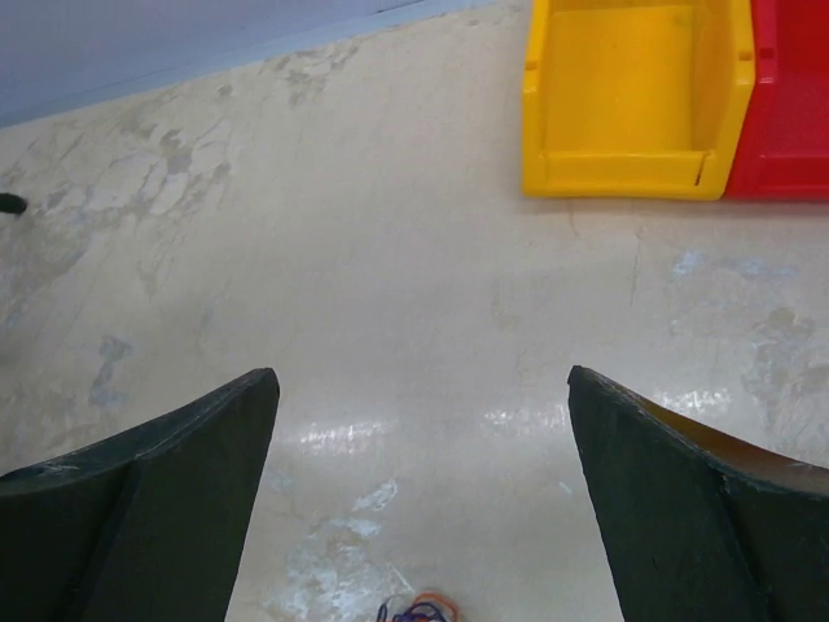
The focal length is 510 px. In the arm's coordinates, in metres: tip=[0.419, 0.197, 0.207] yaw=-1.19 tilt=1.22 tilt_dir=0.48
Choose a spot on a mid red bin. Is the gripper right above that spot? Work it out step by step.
Mid red bin: pixel (781, 161)
Spot straight below the gripper: (495, 441)
Offset right in the image ≈ 0.174 m
Offset up in the image ≈ 0.146 m
Image right, in the arm's axes = (cos(yaw), sin(yaw)) = (cos(-1.19), sin(-1.19)) = (0.372, -0.928)
Image up, in the arm's axes = (-sin(yaw), cos(yaw)) = (0.928, 0.372)
Move = offset right × image right + offset up × image up = 0.174 × (0.372, -0.928) + 0.146 × (0.928, 0.372) = (0.200, -0.107) m
New position = tip + move = (0.419, 0.197) + (0.200, -0.107) = (0.619, 0.090) m
Length of the move = √(0.200² + (-0.107)²) = 0.227 m
Lined up (within 0.02 m)? 0.227 ≥ 0.02, so no
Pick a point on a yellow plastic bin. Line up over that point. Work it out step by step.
Yellow plastic bin: pixel (637, 84)
Spot straight below the gripper: (495, 441)
Offset right in the image ≈ 0.114 m
Offset up in the image ≈ 0.246 m
Image right, in the arm's axes = (cos(yaw), sin(yaw)) = (cos(-1.19), sin(-1.19)) = (0.372, -0.928)
Image up, in the arm's axes = (-sin(yaw), cos(yaw)) = (0.928, 0.372)
Move = offset right × image right + offset up × image up = 0.114 × (0.372, -0.928) + 0.246 × (0.928, 0.372) = (0.271, -0.014) m
New position = tip + move = (0.419, 0.197) + (0.271, -0.014) = (0.690, 0.183) m
Length of the move = √(0.271² + (-0.014)²) = 0.271 m
Lined up before moving (within 0.02 m)? 0.271 ≥ 0.02, so no
